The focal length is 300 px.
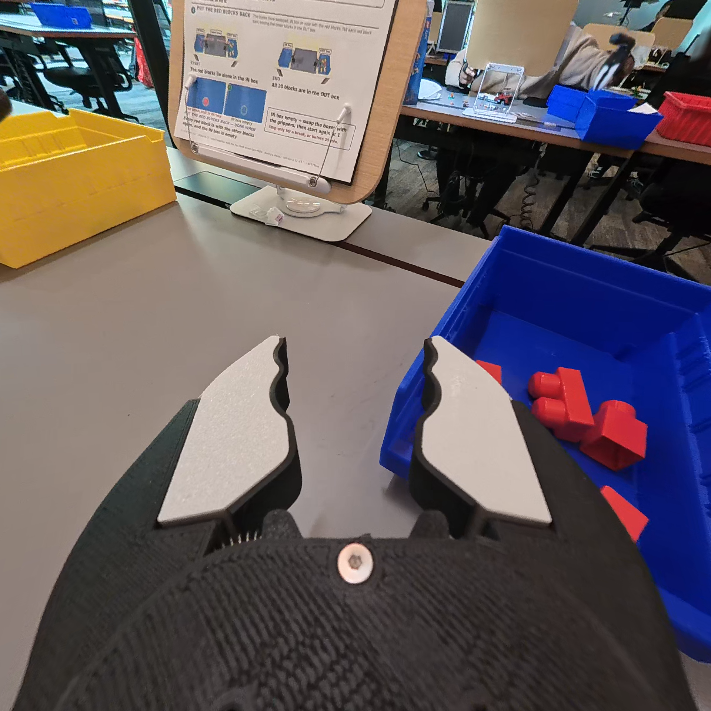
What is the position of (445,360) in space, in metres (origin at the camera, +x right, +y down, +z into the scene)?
(0.033, 0.002, 0.108)

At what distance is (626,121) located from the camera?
1.038 meters

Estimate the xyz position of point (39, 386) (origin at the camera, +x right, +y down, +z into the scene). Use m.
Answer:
(-0.288, 0.028, 0.271)

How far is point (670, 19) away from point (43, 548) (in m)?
5.465

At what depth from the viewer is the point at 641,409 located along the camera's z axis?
0.295m

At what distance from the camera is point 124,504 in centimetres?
6.2

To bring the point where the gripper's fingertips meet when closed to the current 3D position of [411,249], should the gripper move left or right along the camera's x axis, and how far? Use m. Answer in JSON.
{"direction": "right", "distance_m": 0.093}

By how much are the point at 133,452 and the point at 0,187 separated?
0.350 metres

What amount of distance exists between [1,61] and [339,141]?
484.3cm

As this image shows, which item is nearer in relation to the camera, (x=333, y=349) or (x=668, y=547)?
(x=668, y=547)

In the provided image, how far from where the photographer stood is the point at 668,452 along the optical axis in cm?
24.2

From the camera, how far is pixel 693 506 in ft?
0.666

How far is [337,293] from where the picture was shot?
0.400 metres

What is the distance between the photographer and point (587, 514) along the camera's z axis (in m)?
0.061

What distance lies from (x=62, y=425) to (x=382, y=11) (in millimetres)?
515

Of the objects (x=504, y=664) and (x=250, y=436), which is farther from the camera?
(x=250, y=436)

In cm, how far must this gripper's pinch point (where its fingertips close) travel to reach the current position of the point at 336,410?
15.0

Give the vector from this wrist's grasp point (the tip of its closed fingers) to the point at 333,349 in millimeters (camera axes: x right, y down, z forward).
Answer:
(-25, 1, 188)

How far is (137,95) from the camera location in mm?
3942

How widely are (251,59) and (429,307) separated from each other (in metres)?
0.387

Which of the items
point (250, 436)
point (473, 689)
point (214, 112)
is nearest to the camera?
point (473, 689)

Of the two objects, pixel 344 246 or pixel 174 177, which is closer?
pixel 344 246

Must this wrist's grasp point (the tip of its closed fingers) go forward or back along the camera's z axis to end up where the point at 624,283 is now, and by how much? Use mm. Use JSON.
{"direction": "forward", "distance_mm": 168}

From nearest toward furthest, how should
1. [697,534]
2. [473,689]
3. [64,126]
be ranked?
[473,689], [697,534], [64,126]

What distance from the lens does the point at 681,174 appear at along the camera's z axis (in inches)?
45.07

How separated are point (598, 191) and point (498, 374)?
154.16 inches

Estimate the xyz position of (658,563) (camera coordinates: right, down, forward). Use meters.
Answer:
(0.207, 0.142, 0.203)
